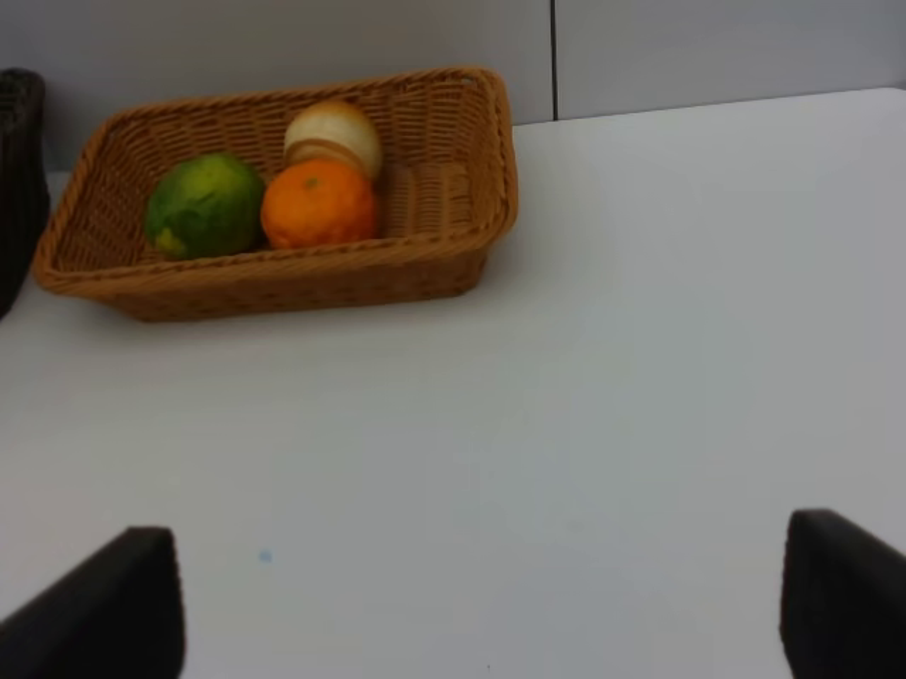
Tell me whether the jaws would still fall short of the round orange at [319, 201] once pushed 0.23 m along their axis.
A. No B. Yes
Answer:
B
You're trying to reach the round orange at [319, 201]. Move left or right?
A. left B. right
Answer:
A
